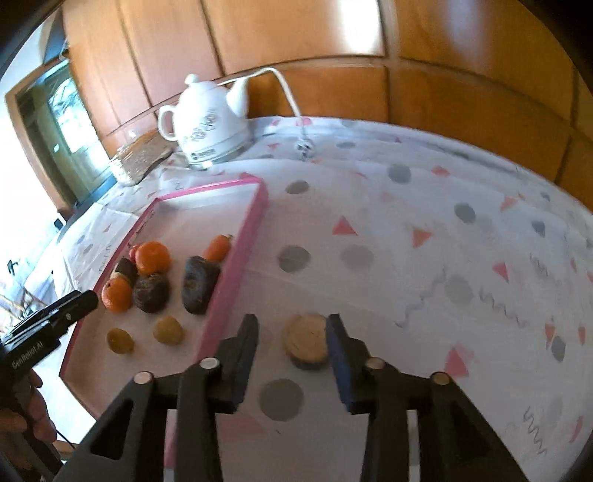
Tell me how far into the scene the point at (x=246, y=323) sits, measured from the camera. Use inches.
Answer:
4.1 in
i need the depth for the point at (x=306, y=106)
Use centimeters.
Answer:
39.4 cm
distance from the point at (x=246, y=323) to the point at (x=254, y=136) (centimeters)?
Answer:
46.1 cm
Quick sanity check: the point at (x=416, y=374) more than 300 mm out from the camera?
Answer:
no
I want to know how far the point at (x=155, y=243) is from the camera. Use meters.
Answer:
0.217 m
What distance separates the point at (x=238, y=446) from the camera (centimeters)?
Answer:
11.2 cm
